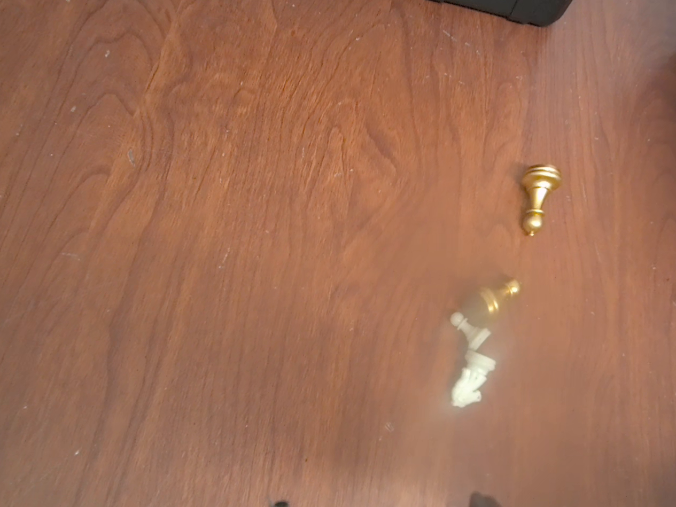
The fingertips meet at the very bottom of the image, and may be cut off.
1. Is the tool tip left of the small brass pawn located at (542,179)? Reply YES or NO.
YES
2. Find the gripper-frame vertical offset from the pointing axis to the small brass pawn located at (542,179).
47 millimetres up
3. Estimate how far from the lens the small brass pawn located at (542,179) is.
About 245 millimetres
